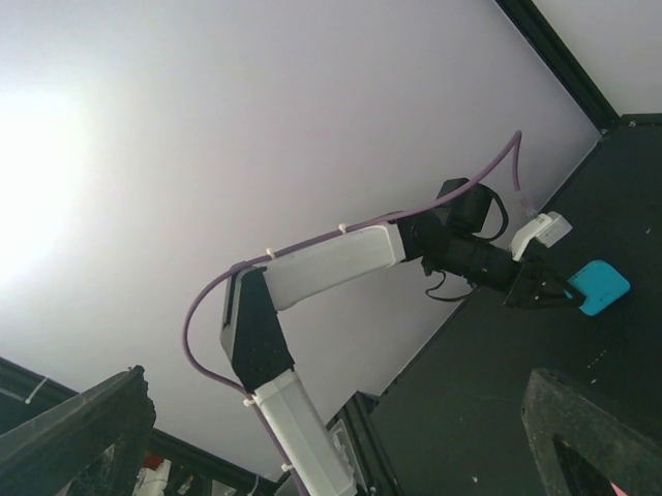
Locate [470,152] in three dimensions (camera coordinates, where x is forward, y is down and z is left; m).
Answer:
(0.755, -0.181, -0.268)

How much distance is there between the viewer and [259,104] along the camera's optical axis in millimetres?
658

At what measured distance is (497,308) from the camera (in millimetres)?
688

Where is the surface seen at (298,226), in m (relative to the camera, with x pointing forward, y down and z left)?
(0.733, -0.041, 0.051)

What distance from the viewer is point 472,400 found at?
620 millimetres

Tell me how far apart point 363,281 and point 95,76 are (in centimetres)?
56.1

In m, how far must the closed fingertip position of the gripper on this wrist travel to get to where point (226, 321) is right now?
0.394

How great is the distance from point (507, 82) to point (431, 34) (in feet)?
0.554

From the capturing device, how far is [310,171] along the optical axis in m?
0.707

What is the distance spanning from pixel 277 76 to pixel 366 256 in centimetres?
35.1

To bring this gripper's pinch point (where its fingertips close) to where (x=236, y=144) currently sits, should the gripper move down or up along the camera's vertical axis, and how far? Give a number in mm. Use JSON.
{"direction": "up", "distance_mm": 208}

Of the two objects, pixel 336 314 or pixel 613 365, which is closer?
pixel 613 365

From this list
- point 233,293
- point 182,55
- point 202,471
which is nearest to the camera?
point 233,293

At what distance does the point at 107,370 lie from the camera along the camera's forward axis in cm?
74.7

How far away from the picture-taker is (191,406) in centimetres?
80.3

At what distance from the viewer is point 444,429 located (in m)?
0.630

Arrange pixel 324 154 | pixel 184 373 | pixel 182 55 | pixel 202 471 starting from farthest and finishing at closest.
1. pixel 202 471
2. pixel 184 373
3. pixel 324 154
4. pixel 182 55

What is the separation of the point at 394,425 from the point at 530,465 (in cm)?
26.3

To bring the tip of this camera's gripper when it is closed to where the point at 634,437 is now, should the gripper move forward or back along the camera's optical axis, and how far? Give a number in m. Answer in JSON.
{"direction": "back", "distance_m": 0.034}

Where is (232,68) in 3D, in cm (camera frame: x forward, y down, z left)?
(63.4, -28.5, 14.9)

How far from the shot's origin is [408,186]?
752 mm

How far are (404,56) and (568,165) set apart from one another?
0.406 meters

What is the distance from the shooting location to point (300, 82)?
0.660 metres

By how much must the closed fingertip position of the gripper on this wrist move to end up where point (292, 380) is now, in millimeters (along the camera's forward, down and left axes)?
(367, 117, 42)

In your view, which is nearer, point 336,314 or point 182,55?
point 182,55

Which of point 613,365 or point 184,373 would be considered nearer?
point 613,365

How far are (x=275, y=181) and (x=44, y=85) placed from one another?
36.8 cm
